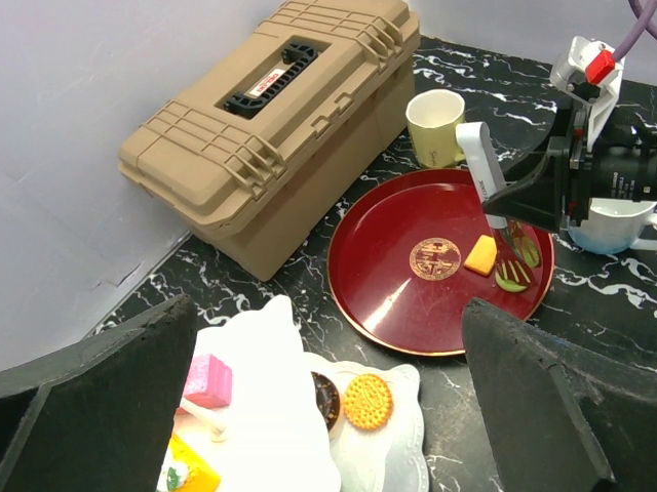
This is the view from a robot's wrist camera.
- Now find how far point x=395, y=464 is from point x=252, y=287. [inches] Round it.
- ~13 in
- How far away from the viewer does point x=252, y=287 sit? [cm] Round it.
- ~68 cm
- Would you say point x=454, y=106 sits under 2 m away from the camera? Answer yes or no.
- yes
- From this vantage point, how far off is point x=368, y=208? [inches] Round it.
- ~27 in
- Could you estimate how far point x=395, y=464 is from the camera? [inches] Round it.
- ~19 in
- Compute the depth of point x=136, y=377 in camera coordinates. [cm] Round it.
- ~10 cm
